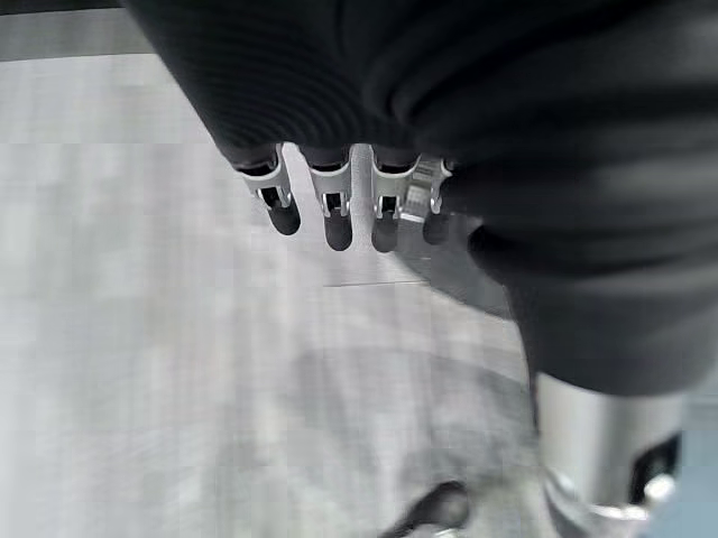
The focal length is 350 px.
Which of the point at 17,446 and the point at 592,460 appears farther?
the point at 17,446

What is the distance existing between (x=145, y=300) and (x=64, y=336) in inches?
5.22

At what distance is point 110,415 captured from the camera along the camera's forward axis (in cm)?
52.0

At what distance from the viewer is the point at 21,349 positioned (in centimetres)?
53.5

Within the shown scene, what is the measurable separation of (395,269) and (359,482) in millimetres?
316

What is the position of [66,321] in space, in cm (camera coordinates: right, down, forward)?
(-46.5, 5.0, 54.2)

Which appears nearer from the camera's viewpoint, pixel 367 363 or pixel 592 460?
pixel 592 460

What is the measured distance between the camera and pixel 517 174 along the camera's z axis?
53 mm

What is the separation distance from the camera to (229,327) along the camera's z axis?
53.8 centimetres

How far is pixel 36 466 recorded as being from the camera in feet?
1.66

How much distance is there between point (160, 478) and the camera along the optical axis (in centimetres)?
50.6

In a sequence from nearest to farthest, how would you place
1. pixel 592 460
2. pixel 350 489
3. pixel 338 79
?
pixel 338 79 < pixel 592 460 < pixel 350 489

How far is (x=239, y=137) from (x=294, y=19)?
1.53 inches

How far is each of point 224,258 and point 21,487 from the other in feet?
1.45

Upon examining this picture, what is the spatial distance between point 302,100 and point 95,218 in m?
0.65

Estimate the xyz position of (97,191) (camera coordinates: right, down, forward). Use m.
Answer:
(-0.436, -0.158, 0.565)

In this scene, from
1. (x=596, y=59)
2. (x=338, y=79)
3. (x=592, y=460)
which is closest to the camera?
(x=596, y=59)

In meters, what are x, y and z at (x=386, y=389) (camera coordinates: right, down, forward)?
(0.028, 0.150, 0.520)

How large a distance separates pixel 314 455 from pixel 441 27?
546 mm

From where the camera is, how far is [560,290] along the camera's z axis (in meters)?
0.06

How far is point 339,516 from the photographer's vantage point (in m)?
0.50

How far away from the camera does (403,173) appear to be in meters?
0.12

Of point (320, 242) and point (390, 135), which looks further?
point (320, 242)
